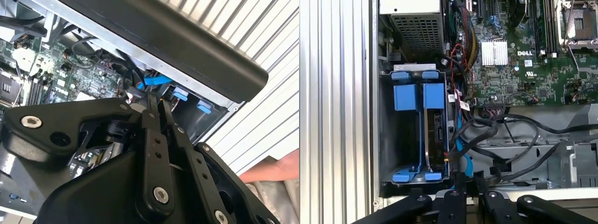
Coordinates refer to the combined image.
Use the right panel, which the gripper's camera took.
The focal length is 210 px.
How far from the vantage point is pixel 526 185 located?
0.800 ft

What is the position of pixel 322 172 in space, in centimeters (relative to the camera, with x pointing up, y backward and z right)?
(-10.2, -34.8, -21.4)

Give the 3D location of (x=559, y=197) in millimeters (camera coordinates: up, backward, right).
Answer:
(-82, -192, 106)

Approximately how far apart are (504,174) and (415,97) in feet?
0.476

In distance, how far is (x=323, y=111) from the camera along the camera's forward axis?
359 mm

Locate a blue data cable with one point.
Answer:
(469, 167)

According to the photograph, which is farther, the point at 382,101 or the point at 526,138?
the point at 526,138

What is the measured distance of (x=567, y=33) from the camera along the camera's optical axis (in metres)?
0.356

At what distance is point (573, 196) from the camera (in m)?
0.192

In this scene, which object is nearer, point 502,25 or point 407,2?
point 407,2

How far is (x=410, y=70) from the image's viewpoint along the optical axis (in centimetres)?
21.6

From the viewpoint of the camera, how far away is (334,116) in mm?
359

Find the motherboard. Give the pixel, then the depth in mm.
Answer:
(520, 58), 358 mm

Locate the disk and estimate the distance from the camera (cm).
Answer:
[437, 131], 21.7 cm

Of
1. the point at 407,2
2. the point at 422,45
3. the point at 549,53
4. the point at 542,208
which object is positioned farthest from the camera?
the point at 549,53

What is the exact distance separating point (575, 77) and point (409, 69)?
0.979 feet

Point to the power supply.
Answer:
[415,30]

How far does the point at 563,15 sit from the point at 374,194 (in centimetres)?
40.7

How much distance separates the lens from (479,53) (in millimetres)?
356

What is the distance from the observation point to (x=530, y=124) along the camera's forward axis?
358 millimetres

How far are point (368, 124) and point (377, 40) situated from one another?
0.601 feet
